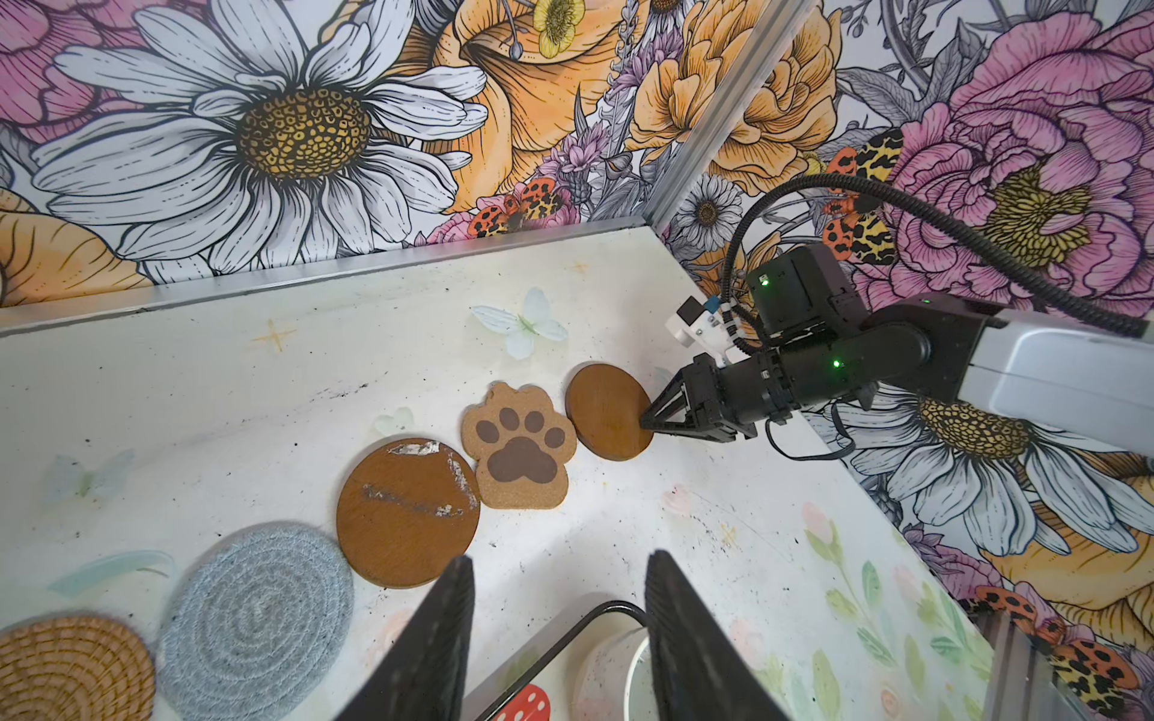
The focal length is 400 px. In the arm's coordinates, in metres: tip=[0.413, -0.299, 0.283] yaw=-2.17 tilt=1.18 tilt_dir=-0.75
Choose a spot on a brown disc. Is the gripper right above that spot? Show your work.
Brown disc: at (406, 506)
Where the gripper would land: (426, 667)
Gap right in the picture ≈ -0.036 m
Gap up in the picture ≈ 0.097 m
Picture right, in the arm's axes = (cos(yaw), sin(yaw)) = (cos(-2.17), sin(-2.17)) = (-0.564, -0.826)
Picture up, in the arm's axes = (-sin(yaw), cos(yaw)) = (0.826, -0.564)
Move = gap right · picture right + gap up · picture up = -0.036 · (-0.564, -0.826) + 0.097 · (0.826, -0.564) = (0.100, -0.025) m
New position = tip + move = (0.413, -0.299) + (0.100, -0.025) = (0.513, -0.324) m
Distance to move = √(0.100² + (-0.025)²) = 0.103 m
Lined up (within 0.02 m)? 0.103 ≥ 0.02, so no
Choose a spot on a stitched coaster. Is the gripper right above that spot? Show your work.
Stitched coaster: at (258, 614)
Where the gripper would land: (426, 667)
Gap right in the picture ≈ -0.112 m
Gap up in the picture ≈ 0.024 m
Picture right, in the arm's axes = (cos(yaw), sin(yaw)) = (cos(-2.17), sin(-2.17)) = (-0.564, -0.826)
Picture up, in the arm's axes = (-sin(yaw), cos(yaw)) = (0.826, -0.564)
Move = gap right · picture right + gap up · picture up = -0.112 · (-0.564, -0.826) + 0.024 · (0.826, -0.564) = (0.083, 0.079) m
New position = tip + move = (0.413, -0.299) + (0.083, 0.079) = (0.496, -0.220) m
Distance to move = √(0.083² + 0.079²) = 0.115 m
Lined up (within 0.02 m)? 0.115 ≥ 0.02, so no
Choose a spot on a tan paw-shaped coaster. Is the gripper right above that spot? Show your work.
Tan paw-shaped coaster: at (518, 439)
Where the gripper would land: (426, 667)
Gap right in the picture ≈ 0.054 m
Gap up in the picture ≈ 0.171 m
Picture right, in the arm's axes = (cos(yaw), sin(yaw)) = (cos(-2.17), sin(-2.17)) = (-0.564, -0.826)
Picture up, in the arm's axes = (-sin(yaw), cos(yaw)) = (0.826, -0.564)
Move = gap right · picture right + gap up · picture up = 0.054 · (-0.564, -0.826) + 0.171 · (0.826, -0.564) = (0.111, -0.141) m
New position = tip + move = (0.413, -0.299) + (0.111, -0.141) = (0.524, -0.440) m
Distance to move = √(0.111² + (-0.141)²) = 0.179 m
Lined up (within 0.02 m)? 0.179 ≥ 0.02, so no
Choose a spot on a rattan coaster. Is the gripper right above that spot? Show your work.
Rattan coaster: at (82, 652)
Where the gripper would land: (426, 667)
Gap right in the picture ≈ -0.192 m
Gap up in the picture ≈ 0.002 m
Picture right, in the arm's axes = (cos(yaw), sin(yaw)) = (cos(-2.17), sin(-2.17)) = (-0.564, -0.826)
Picture up, in the arm's axes = (-sin(yaw), cos(yaw)) = (0.826, -0.564)
Move = gap right · picture right + gap up · picture up = -0.192 · (-0.564, -0.826) + 0.002 · (0.826, -0.564) = (0.110, 0.157) m
New position = tip + move = (0.413, -0.299) + (0.110, 0.157) = (0.523, -0.142) m
Distance to move = √(0.110² + 0.157²) = 0.192 m
Lined up (within 0.02 m)? 0.192 ≥ 0.02, so no
